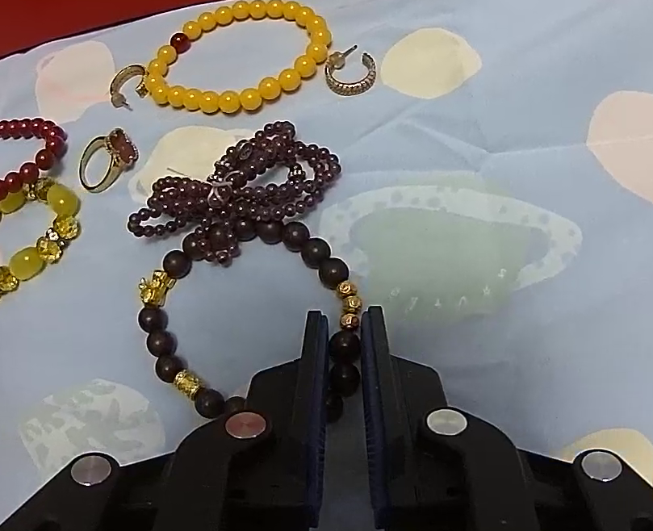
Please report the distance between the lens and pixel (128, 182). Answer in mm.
I'd say 160 mm.
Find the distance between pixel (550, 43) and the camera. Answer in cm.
15.3 cm or so.
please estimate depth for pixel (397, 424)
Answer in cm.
Depth: 7.9 cm.
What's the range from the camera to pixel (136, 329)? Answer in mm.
Estimated at 142 mm.
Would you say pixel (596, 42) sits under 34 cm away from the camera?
yes
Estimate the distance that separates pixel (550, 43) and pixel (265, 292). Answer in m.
They're about 0.130 m apart.
